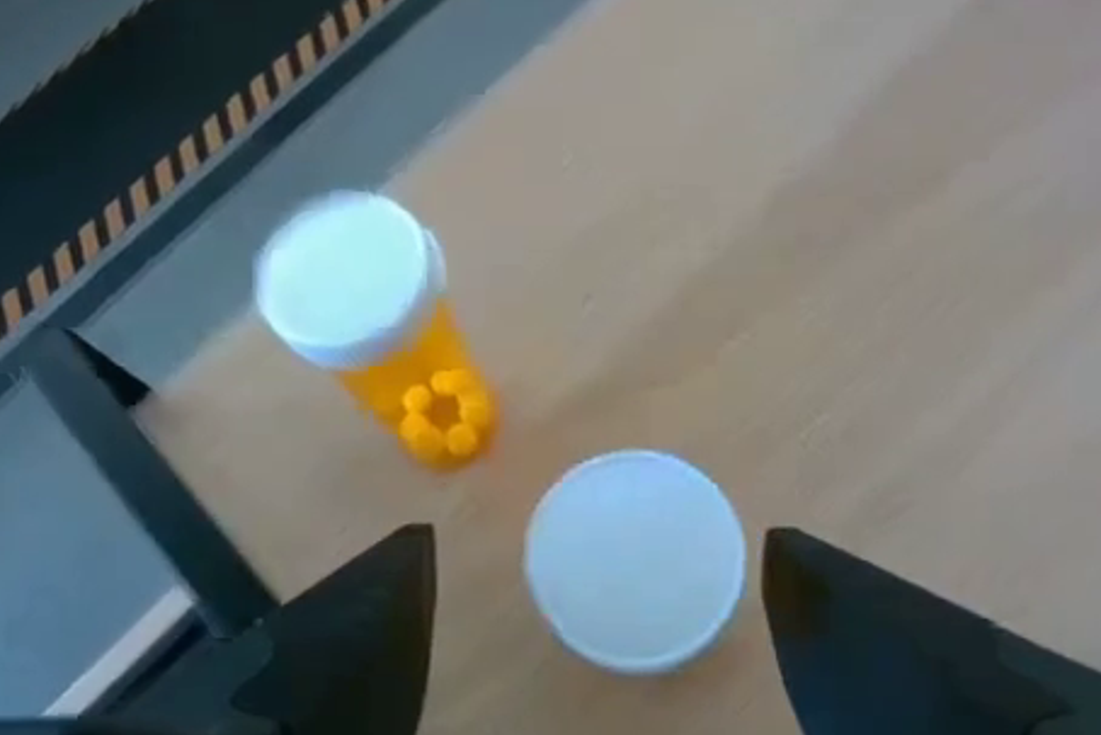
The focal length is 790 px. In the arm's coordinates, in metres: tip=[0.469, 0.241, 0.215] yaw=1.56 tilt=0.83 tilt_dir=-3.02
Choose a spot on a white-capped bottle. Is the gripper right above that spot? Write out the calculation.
White-capped bottle: pixel (634, 556)
Spot straight below the gripper: (603, 558)
Gap right in the picture ~ 0.004 m
Gap up in the picture ~ -0.005 m
Picture right, in the arm's axes = (cos(yaw), sin(yaw)) = (cos(1.56), sin(1.56)) = (0.011, 1.000)
Picture up, in the arm's axes = (-sin(yaw), cos(yaw)) = (-1.000, 0.011)
Move = gap right * picture right + gap up * picture up = 0.004 * (0.011, 1.000) + (-0.005) * (-1.000, 0.011) = (0.005, 0.004) m
Target = tip + move = (0.469, 0.241) + (0.005, 0.004) = (0.474, 0.245) m
Distance to move = sqrt(0.005**2 + 0.004**2) = 0.006 m
Lined up (within 0.02 m)? 0.006 < 0.02, so yes
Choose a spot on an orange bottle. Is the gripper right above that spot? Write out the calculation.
Orange bottle: pixel (374, 318)
Spot straight below the gripper: (603, 558)
Gap right in the picture ~ -0.028 m
Gap up in the picture ~ 0.030 m
Picture right, in the arm's axes = (cos(yaw), sin(yaw)) = (cos(1.56), sin(1.56)) = (0.011, 1.000)
Picture up, in the arm's axes = (-sin(yaw), cos(yaw)) = (-1.000, 0.011)
Move = gap right * picture right + gap up * picture up = -0.028 * (0.011, 1.000) + 0.030 * (-1.000, 0.011) = (-0.030, -0.028) m
Target = tip + move = (0.469, 0.241) + (-0.030, -0.028) = (0.439, 0.213) m
Distance to move = sqrt((-0.030)**2 + (-0.028)**2) = 0.041 m
Lined up (within 0.02 m)? 0.041 >= 0.02, so no
